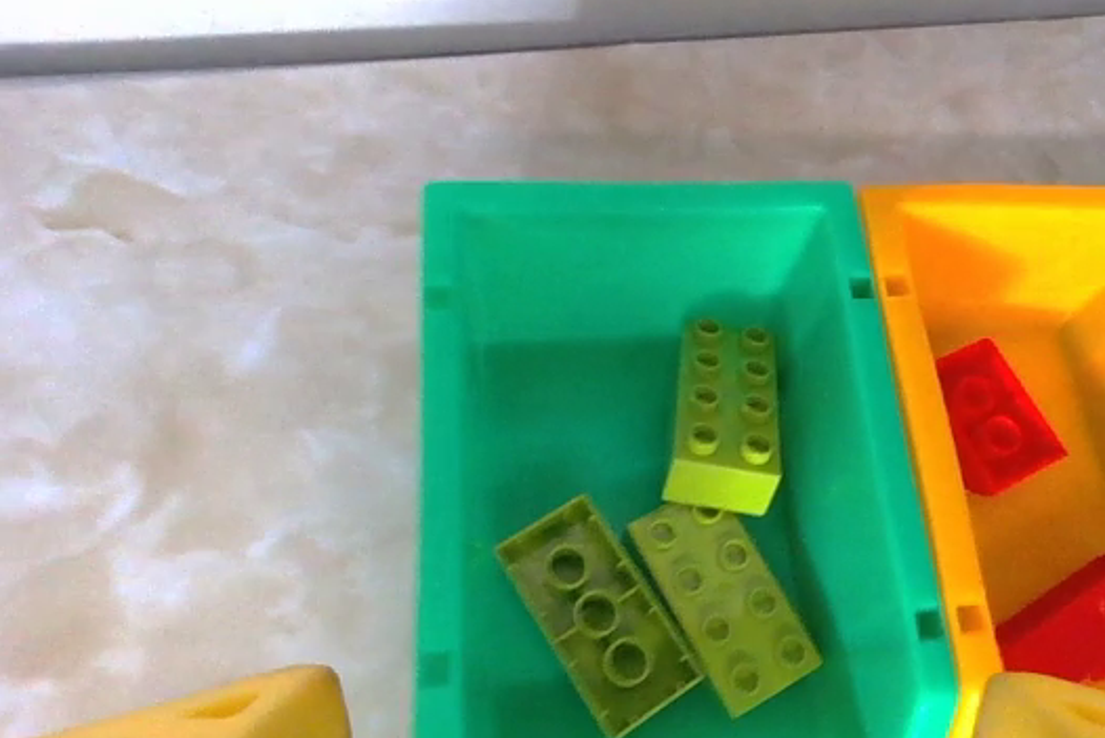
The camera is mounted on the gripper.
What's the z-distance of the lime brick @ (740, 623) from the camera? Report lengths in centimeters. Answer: Somewhere near 24.2 cm.
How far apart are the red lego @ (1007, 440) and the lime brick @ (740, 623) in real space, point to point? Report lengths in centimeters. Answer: It's about 11.1 cm.
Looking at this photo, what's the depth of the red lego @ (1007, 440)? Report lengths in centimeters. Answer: Its depth is about 27.4 cm.
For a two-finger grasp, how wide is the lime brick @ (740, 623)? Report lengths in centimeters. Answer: That'd be about 3.0 cm.
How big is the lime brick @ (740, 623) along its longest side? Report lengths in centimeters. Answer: Estimated 6.2 cm.
